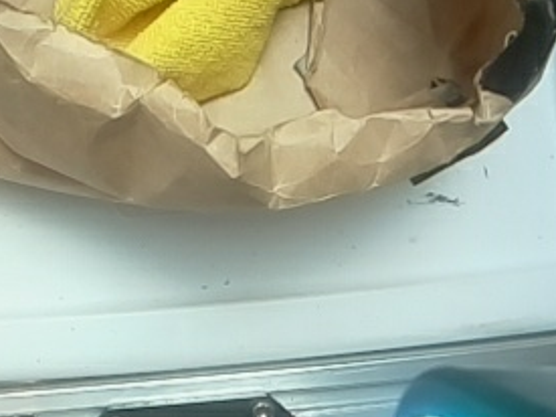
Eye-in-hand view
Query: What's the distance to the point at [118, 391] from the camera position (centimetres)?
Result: 27.8 cm
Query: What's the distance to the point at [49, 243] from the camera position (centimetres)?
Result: 27.4 cm
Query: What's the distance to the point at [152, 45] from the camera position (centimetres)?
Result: 25.7 cm
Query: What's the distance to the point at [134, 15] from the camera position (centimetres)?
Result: 26.3 cm
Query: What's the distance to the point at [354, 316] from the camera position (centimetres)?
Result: 30.1 cm
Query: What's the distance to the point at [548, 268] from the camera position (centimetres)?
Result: 32.3 cm
